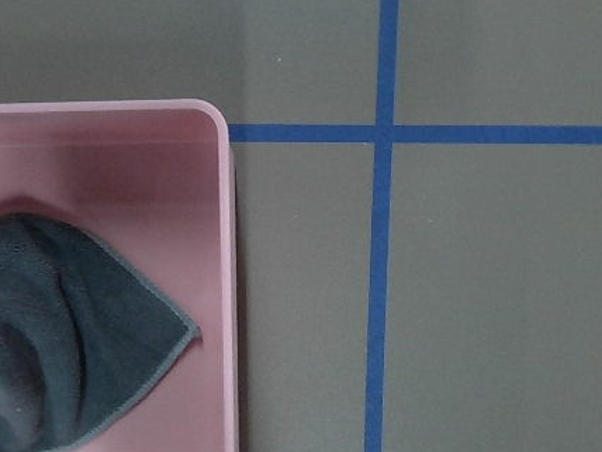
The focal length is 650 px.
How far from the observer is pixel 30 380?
1.131 feet

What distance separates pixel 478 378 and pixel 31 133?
28.8cm

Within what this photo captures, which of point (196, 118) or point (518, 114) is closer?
point (196, 118)

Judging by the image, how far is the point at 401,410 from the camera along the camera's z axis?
1.268 feet

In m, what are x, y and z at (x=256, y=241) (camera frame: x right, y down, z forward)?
(-0.026, 0.009, 0.381)

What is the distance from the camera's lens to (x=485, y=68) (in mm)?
372

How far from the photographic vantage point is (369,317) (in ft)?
1.256

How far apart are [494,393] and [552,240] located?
0.095 meters

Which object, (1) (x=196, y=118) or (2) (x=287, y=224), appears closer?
(1) (x=196, y=118)

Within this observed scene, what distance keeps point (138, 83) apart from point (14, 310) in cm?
14.5

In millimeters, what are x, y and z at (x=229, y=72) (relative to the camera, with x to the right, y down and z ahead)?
(-41, -88, 374)

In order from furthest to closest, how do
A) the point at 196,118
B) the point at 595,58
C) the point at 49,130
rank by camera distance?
the point at 595,58
the point at 49,130
the point at 196,118

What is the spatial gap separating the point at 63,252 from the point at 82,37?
12.6 centimetres

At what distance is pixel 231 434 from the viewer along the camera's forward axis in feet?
0.938

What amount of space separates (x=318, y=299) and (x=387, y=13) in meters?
0.167

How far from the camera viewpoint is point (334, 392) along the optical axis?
386 mm

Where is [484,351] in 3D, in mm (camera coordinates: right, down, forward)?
(106, 73, 384)

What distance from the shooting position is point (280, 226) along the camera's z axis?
38.0cm

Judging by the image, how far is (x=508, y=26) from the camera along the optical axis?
0.371 m

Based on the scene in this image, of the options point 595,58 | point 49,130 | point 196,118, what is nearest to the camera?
point 196,118

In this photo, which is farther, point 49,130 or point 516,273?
point 516,273

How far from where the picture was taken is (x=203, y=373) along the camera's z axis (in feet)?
1.262

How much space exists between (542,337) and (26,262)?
0.296 metres
